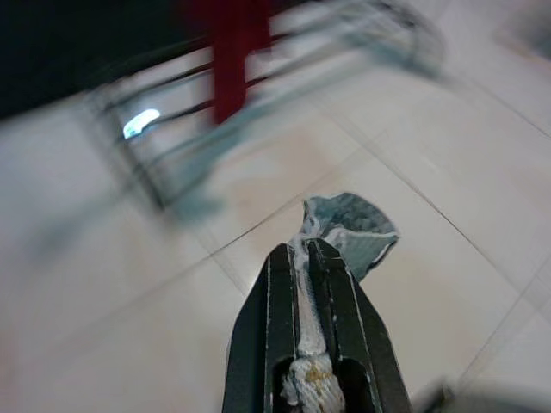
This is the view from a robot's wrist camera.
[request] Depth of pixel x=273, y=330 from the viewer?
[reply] 0.071 m
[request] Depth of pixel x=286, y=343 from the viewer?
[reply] 0.069 m
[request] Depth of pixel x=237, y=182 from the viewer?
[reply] 0.877 m
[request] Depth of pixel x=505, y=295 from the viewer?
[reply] 0.804 m
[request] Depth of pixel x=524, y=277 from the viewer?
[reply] 0.832 m
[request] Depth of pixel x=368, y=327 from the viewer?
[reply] 0.074 m
